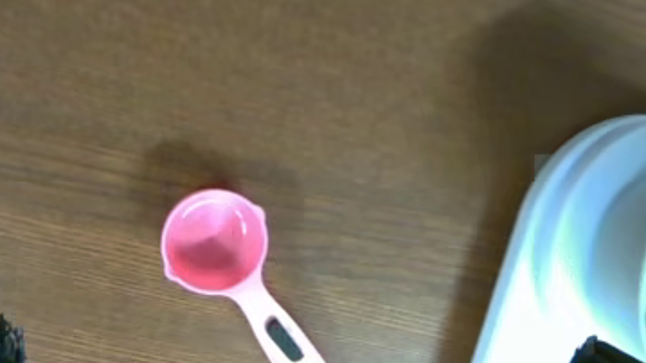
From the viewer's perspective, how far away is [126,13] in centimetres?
26.1

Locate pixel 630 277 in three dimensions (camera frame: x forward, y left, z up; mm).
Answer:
(244, -126, -39)

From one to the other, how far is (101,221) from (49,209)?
23 millimetres

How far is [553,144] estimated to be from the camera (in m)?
0.323

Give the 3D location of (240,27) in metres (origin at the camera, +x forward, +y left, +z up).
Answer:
(0.274, 0.039, 0.073)

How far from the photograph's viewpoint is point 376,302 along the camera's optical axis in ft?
0.986

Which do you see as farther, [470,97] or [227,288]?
[470,97]

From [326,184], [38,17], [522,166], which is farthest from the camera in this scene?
[522,166]

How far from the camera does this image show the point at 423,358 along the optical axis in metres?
0.309

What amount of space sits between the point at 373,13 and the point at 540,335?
182 mm

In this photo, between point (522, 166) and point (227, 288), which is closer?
point (227, 288)

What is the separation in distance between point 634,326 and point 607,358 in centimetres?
17.5

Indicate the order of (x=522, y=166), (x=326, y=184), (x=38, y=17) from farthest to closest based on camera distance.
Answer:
1. (x=522, y=166)
2. (x=326, y=184)
3. (x=38, y=17)

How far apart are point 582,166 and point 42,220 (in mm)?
255

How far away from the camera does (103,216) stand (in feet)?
0.863

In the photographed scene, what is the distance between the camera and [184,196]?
27.2 centimetres

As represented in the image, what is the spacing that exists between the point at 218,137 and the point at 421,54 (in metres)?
0.112

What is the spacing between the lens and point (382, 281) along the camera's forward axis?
0.985 feet

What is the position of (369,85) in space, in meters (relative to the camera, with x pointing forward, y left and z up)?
(0.293, -0.023, 0.048)

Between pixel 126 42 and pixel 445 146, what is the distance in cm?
16.5

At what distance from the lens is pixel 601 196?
28.5 cm

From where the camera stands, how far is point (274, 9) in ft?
0.913

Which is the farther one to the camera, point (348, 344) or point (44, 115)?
point (348, 344)
